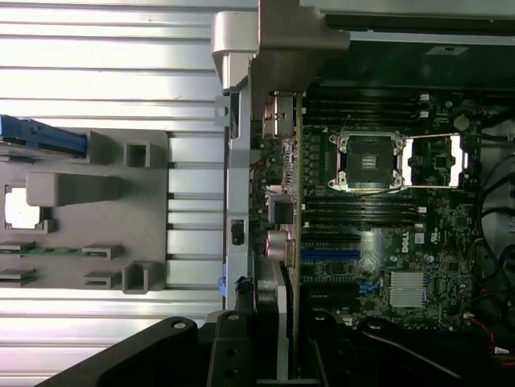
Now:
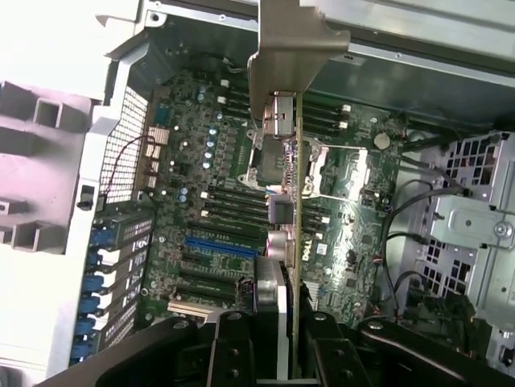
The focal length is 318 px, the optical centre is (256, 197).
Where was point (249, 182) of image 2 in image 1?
[339, 186]
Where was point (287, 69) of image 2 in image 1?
on the gripper
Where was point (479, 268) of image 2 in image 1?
out of view
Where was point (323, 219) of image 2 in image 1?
[420, 209]
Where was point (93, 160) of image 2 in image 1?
[239, 194]
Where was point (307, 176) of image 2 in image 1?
[395, 170]
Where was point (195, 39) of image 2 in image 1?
hidden
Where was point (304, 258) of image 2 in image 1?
[404, 250]
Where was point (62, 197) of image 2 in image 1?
[155, 233]
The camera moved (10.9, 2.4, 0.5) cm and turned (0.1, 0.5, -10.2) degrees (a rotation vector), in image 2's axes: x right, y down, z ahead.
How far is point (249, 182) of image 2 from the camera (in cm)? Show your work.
Match in image 1: (339, 186)
Lens distortion: small
Corrected for the turn = (339, 186) rotated by (-0.1, -0.5, 10.2) degrees = (337, 201)
Shift in x = 337 − 249 = 88 px
Pixels from centre = 337 − 256 = 81 px
Depth = (focal length × move right − pixels from centre × move ahead) / shift = (318 × 10.9 − 81 × 0.5) / 88 = (3466.2 − 40.5) / 88 = 3425.7 / 88 = 38.9 cm
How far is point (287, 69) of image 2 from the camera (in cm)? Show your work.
Match in image 1: it moves with the camera, so can't triangulate
Depth by eye ≈ 10.1 cm
